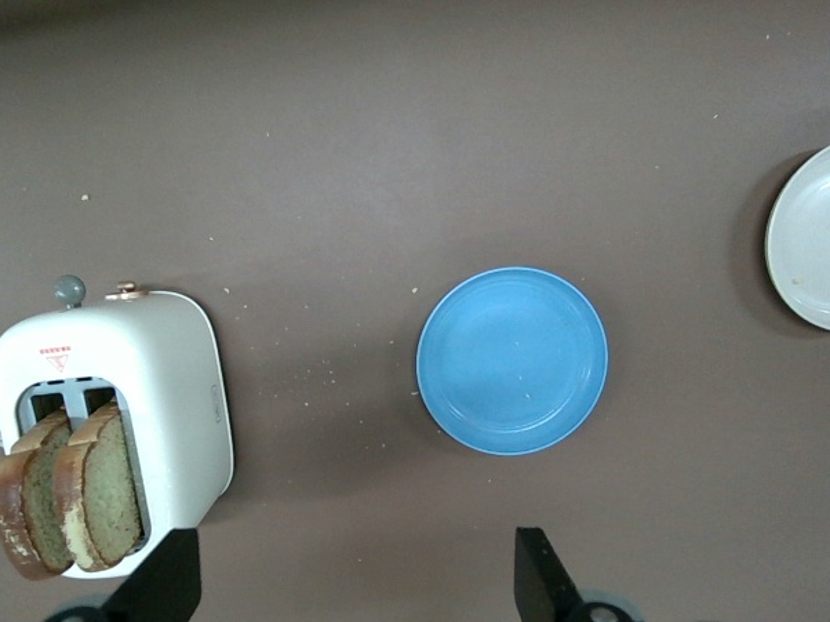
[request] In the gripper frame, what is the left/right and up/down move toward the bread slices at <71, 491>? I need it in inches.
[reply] left by 8.0 inches, down by 2.3 inches
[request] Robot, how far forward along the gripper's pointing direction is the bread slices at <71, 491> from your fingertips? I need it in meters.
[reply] 0.183 meters
